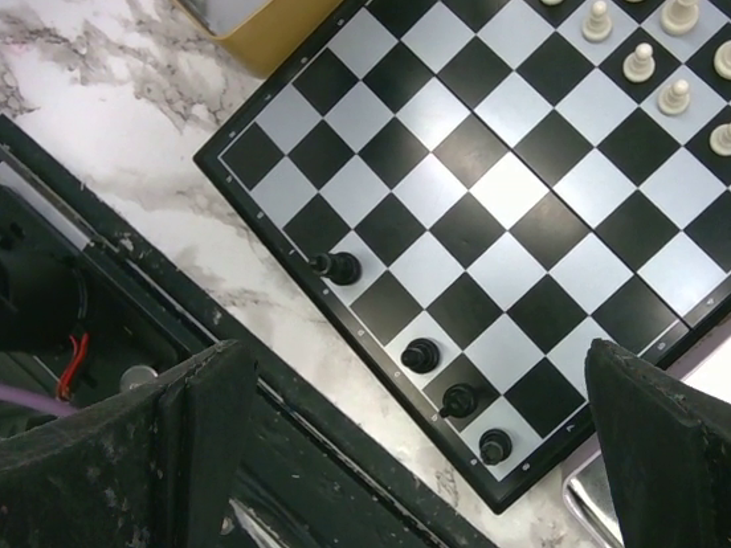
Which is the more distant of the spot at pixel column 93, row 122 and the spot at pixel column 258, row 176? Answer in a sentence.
In this photo, of the spot at pixel column 93, row 122 and the spot at pixel column 258, row 176, the more distant one is the spot at pixel column 93, row 122.
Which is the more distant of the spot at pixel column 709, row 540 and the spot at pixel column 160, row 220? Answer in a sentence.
In this photo, of the spot at pixel column 709, row 540 and the spot at pixel column 160, row 220, the more distant one is the spot at pixel column 160, row 220.
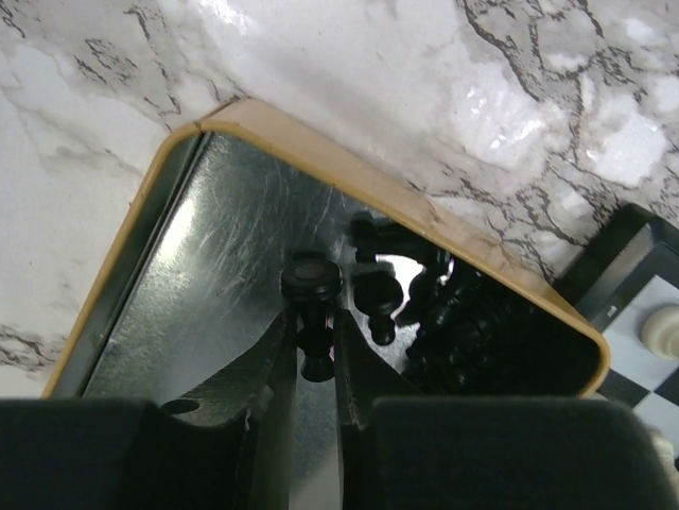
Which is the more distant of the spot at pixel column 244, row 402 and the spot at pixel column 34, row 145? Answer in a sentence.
In this photo, of the spot at pixel column 244, row 402 and the spot at pixel column 34, row 145, the more distant one is the spot at pixel column 34, row 145.
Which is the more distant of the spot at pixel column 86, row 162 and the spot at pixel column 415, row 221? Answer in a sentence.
In this photo, of the spot at pixel column 86, row 162 and the spot at pixel column 415, row 221, the more distant one is the spot at pixel column 86, row 162.
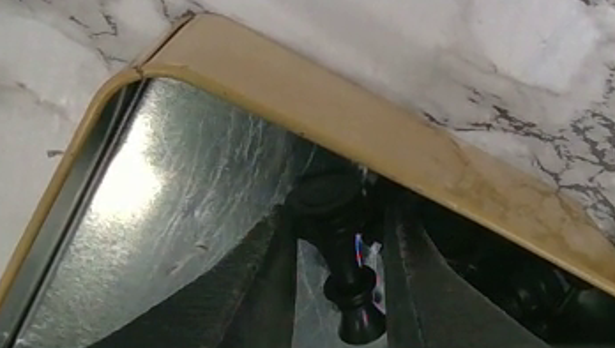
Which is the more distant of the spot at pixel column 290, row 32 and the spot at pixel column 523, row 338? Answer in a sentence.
In this photo, of the spot at pixel column 290, row 32 and the spot at pixel column 523, row 338, the more distant one is the spot at pixel column 290, row 32.
